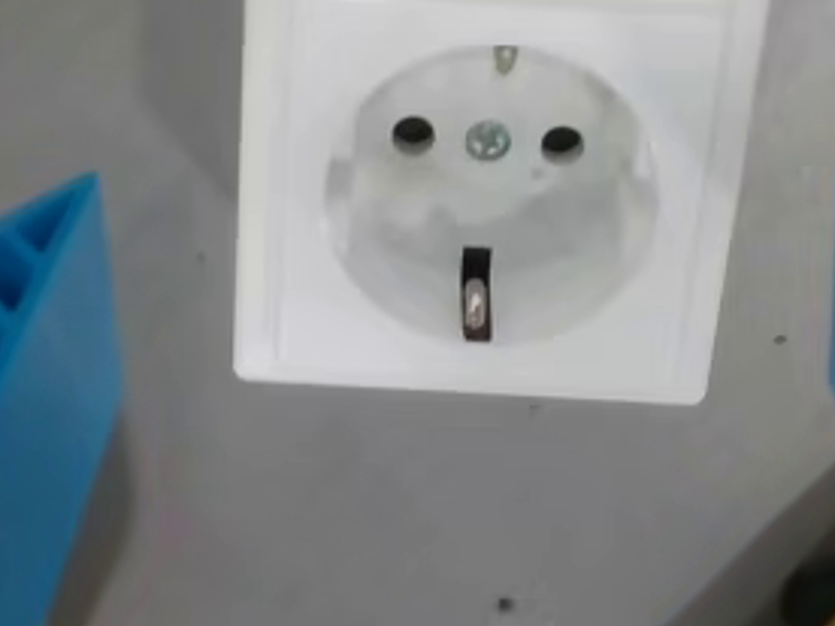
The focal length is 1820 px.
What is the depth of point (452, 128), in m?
0.233
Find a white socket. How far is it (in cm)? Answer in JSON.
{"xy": [506, 25], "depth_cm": 21.1}
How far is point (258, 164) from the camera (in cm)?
21.8
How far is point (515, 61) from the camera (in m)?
0.225
